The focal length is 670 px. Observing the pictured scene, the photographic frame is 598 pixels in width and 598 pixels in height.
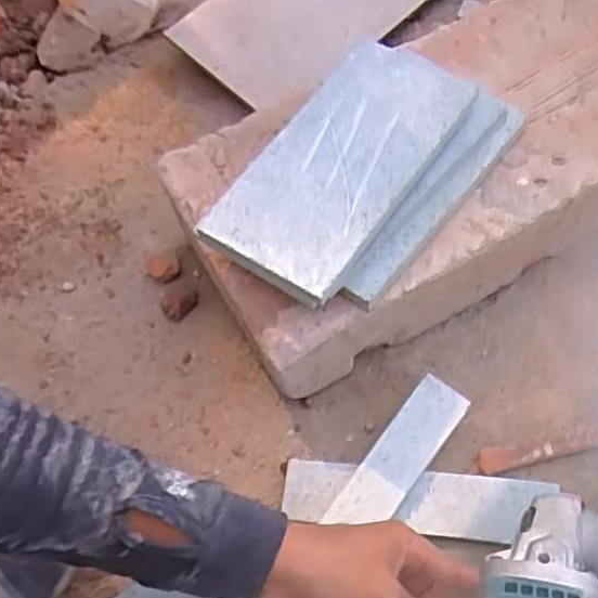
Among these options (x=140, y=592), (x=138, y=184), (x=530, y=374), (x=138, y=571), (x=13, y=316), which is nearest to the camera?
(x=138, y=571)

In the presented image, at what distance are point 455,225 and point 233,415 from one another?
0.23 meters

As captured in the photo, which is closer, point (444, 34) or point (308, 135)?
point (308, 135)

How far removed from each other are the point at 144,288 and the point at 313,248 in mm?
220

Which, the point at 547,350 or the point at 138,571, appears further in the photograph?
the point at 547,350

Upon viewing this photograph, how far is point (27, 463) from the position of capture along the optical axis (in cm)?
35.7

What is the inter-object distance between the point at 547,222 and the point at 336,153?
0.559 feet

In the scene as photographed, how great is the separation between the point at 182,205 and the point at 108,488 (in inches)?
8.80

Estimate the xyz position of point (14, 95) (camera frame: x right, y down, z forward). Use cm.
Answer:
(-28.7, -20.6, 73.3)

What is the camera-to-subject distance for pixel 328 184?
0.45m

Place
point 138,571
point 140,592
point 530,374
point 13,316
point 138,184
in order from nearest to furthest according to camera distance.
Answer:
1. point 138,571
2. point 140,592
3. point 530,374
4. point 13,316
5. point 138,184

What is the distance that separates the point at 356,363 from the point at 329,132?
0.18 metres

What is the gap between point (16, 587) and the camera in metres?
0.45

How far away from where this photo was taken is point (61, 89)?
0.72 metres

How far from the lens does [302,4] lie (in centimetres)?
72.4

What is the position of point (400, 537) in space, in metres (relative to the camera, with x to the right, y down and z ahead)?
(0.064, 0.149, 0.407)

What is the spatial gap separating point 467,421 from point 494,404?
0.087 ft

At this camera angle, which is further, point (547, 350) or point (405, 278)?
point (547, 350)

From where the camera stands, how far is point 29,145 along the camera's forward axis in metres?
0.69

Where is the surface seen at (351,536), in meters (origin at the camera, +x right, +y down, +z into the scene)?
(0.032, 0.144, 0.397)

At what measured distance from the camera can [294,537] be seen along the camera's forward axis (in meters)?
0.38

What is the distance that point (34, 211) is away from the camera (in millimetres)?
652

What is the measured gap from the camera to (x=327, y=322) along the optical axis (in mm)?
452
